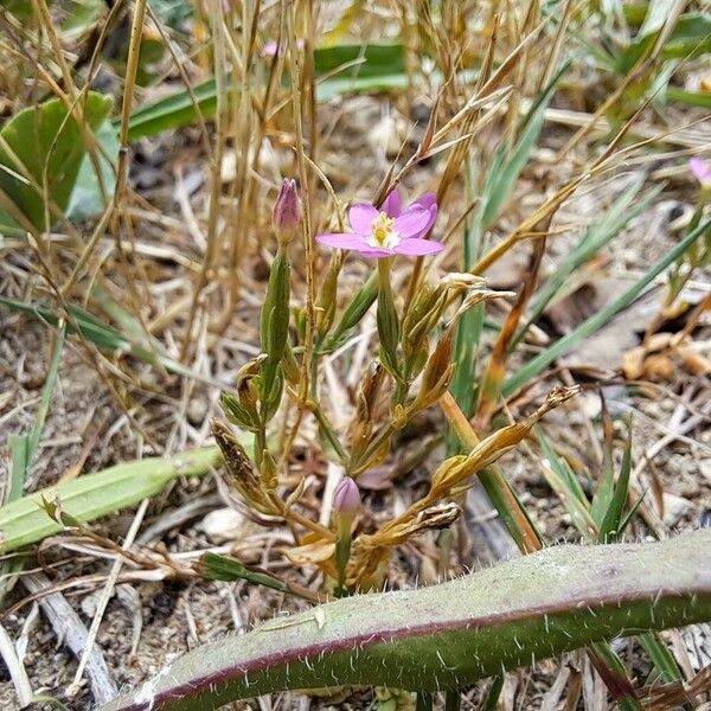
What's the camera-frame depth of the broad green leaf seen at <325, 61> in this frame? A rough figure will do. 20 centimeters
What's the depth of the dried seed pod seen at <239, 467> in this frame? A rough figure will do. 14 centimeters
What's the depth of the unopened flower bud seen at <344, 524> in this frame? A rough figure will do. 14 centimeters
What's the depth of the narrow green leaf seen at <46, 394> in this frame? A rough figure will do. 16 centimeters
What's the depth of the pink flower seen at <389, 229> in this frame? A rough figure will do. 14 centimeters
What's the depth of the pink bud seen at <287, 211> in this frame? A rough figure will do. 13 centimeters
